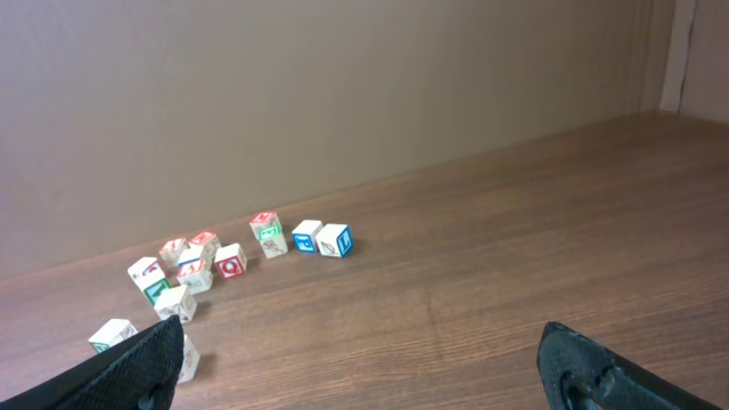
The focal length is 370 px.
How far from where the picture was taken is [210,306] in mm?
430

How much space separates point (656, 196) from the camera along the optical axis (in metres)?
0.409

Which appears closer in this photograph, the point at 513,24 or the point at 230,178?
the point at 513,24

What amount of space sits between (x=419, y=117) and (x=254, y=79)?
0.260m

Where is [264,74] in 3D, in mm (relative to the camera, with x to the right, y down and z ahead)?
(-142, -190, 542)

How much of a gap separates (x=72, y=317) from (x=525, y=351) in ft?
1.811

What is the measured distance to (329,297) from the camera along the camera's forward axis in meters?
0.393

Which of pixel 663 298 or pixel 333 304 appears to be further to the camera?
pixel 333 304

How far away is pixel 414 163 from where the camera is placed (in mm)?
626

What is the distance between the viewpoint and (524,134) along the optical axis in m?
0.620

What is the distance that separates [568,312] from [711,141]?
0.382m

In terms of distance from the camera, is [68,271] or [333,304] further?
[68,271]

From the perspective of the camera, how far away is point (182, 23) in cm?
50.4

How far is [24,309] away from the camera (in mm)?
539

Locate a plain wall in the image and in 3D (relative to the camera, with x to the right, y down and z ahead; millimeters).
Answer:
[341, 92], at (-30, -169, 563)

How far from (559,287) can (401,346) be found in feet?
0.498

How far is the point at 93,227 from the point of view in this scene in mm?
628

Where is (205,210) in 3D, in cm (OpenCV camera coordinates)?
(-26.7, 1.1, 63.2)
